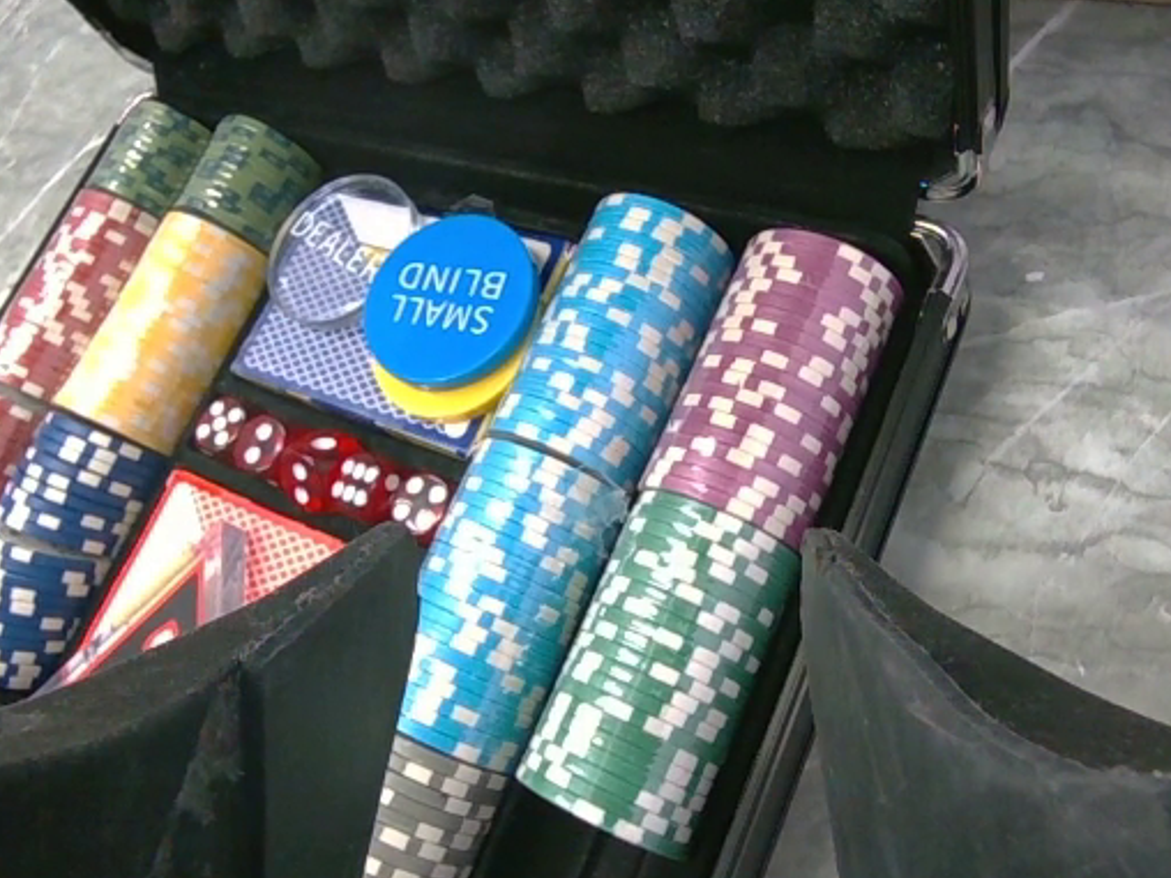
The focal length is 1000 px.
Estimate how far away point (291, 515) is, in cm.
27.4
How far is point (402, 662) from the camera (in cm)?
13.8
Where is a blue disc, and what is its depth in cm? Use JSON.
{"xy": [450, 303], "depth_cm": 26.3}
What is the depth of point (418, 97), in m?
0.294
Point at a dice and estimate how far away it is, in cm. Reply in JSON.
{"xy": [432, 496], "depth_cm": 25.7}
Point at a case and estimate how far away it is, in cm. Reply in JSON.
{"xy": [526, 42], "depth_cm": 25.9}
